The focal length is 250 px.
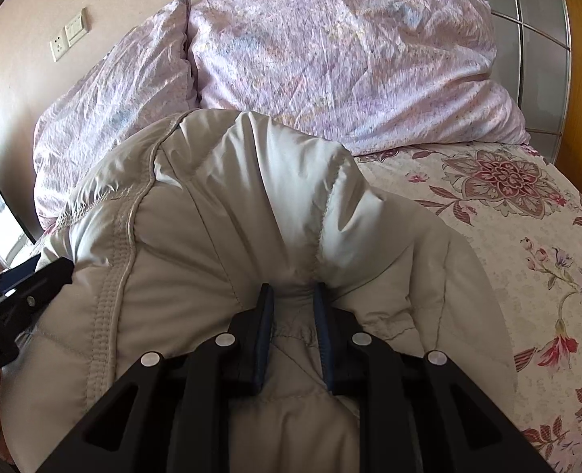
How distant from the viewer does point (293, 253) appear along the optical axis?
112mm

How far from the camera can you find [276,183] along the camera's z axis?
0.11m

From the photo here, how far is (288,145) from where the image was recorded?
0.359 ft

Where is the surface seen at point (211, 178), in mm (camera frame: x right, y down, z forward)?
(-39, -28, 116)

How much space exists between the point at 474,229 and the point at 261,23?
0.39m

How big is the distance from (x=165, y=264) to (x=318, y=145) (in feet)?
0.28

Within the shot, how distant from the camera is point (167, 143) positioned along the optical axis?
0.395ft

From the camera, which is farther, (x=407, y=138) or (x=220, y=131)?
(x=407, y=138)

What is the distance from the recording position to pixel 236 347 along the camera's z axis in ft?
0.24

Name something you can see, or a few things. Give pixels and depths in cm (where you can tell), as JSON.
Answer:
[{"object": "jacket", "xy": [199, 211], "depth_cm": 11.0}, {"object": "bedspread", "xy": [537, 252]}]

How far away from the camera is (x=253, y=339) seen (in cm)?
7.8

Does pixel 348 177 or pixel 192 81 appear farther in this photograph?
pixel 192 81

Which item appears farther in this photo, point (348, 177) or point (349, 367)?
point (348, 177)

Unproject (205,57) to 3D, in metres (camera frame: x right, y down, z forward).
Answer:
(-0.140, -0.288, 0.308)

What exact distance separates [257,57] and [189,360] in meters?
0.36

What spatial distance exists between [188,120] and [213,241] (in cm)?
7.8

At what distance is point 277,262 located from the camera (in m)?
0.12

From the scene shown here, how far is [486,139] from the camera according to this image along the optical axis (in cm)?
28.6
